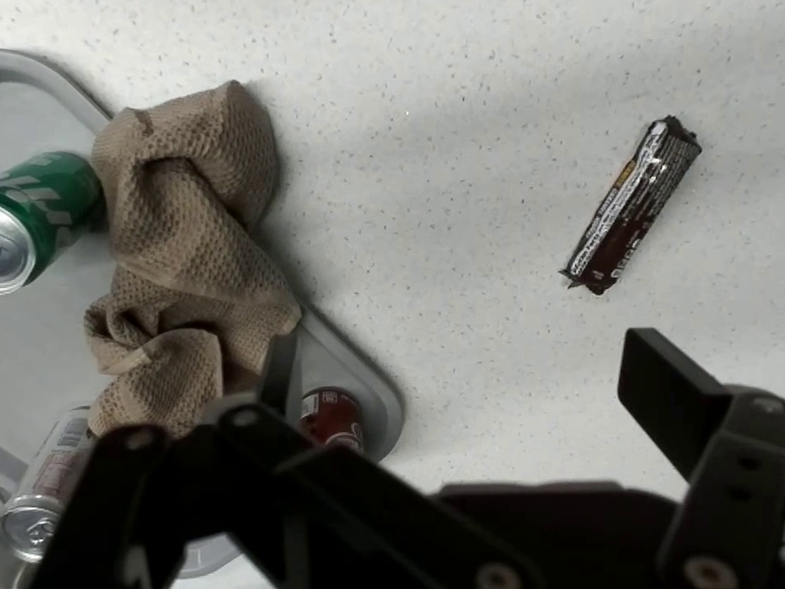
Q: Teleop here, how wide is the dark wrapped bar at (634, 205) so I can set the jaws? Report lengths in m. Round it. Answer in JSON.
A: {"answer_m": 0.04}
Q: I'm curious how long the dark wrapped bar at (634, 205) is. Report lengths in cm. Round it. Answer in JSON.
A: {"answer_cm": 12}
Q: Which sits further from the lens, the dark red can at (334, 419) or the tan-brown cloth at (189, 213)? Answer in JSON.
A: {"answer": "dark red can"}
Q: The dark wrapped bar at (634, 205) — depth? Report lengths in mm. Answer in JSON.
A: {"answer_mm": 395}
